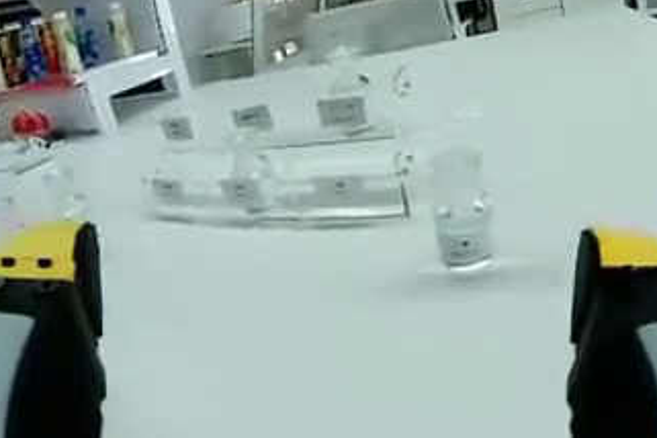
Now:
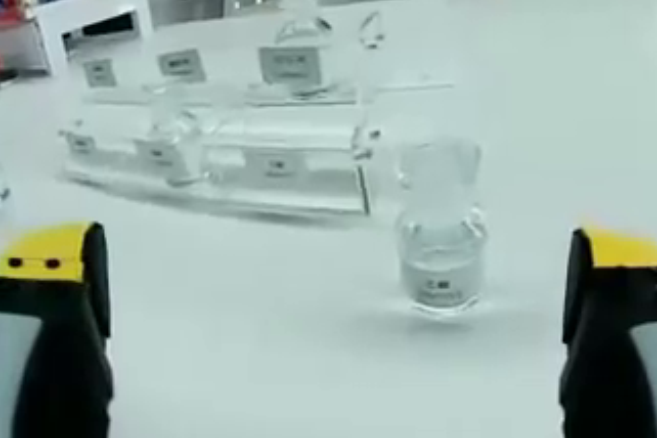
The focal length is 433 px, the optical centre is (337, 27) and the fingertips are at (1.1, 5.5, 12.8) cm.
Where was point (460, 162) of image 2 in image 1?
[467, 161]
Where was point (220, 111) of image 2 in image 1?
[287, 151]
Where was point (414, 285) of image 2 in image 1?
[444, 250]
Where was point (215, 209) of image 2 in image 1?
[287, 225]
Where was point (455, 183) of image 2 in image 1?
[465, 175]
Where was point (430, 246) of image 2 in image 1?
[455, 223]
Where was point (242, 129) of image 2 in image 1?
[308, 164]
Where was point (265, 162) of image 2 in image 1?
[329, 186]
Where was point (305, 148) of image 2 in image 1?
[360, 173]
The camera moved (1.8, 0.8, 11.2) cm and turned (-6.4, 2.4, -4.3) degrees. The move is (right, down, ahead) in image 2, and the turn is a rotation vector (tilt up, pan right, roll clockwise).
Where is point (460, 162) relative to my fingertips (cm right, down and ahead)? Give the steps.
In image 1: (467, 161)
Lens distortion: too large to triangulate
Depth by eye ≈ 17.3 cm
Right of the camera ≈ 5.2 cm
Down from the camera ≈ 5.8 cm
Offset = (right, down, depth) - fingertips = (5.2, 5.8, 17.3) - (1.1, 5.5, 12.8) = (4.1, 0.3, 4.5) cm
Would the fingertips close on that exact spot? no
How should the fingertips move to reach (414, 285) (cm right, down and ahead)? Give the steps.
In image 1: (444, 250)
Lens distortion: large, but it mostly cancels out here
Corrected for the turn = (444, 250) rotated by (6.4, -2.4, 4.3) degrees = (406, 197)
Shift in y = 197 - 285 = -88 px
Pixels from centre = 197 - 27 = 170 px
Depth = (focal length · move down - pixels from centre · move ahead) / shift = (433 · 0.8 - 170 · 11.2) / (-88) = (346.4 - 1904) / (-88) = -1557.6 / (-88) = 17.7 cm
Right of the camera ≈ 3.6 cm
Down from the camera ≈ 12.3 cm
Offset = (right, down, depth) - fingertips = (3.6, 12.3, 17.7) - (1.1, 5.5, 12.8) = (2.5, 6.8, 4.9) cm
Would the fingertips close on that exact spot? no
